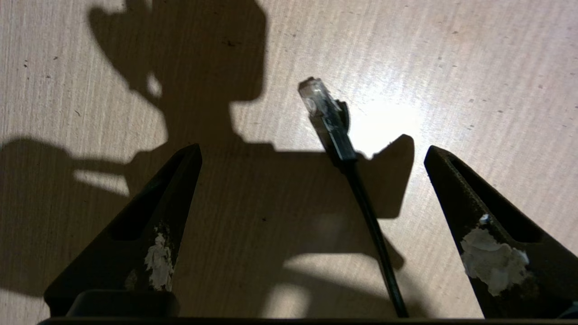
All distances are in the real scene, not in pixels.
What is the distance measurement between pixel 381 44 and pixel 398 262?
0.353 feet

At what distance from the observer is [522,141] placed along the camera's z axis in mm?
138

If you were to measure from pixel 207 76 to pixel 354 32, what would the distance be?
6.8 cm

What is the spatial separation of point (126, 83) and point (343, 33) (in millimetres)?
99

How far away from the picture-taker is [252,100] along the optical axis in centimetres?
13.3

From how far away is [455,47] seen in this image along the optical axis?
0.128 meters

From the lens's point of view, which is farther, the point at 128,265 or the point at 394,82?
the point at 394,82

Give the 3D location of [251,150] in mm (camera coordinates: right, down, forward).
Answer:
(-18, -8, 138)

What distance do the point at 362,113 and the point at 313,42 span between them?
0.038 metres

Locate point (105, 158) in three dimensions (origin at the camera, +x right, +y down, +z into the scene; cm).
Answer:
(-8.9, -0.4, 14.0)

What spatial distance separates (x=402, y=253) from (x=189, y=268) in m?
0.111

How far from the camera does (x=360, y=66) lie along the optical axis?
0.426ft

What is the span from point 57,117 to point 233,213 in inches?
3.70

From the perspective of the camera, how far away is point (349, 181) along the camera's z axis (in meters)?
0.138

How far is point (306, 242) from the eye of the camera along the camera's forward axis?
0.150 metres

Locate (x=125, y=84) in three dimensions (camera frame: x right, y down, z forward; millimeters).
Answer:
(-74, -37, 131)

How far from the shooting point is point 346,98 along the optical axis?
13.3 cm

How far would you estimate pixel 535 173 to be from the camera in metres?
0.141

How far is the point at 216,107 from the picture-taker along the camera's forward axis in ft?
0.438

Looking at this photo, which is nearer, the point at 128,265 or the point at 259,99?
the point at 128,265
